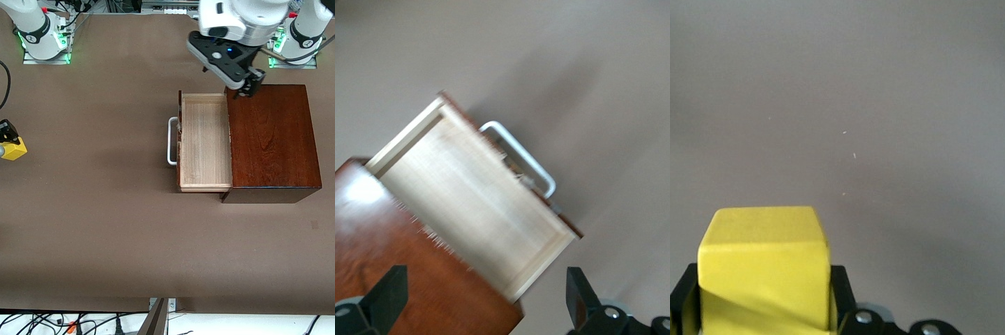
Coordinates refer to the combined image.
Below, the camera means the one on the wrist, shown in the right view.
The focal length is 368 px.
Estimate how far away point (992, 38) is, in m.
0.38
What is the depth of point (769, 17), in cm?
40.9
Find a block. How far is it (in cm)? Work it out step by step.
Pixel: (764, 287)
Edges: (701, 288), (829, 281)
Span in pixels = √((829 - 701)² + (288 - 281)²) = 128 px
True span ≈ 4.9 cm
Depth = focal length × true span / span in pixels = 368 × 4.9 / 128 = 14.1 cm
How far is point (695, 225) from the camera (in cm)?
49.0
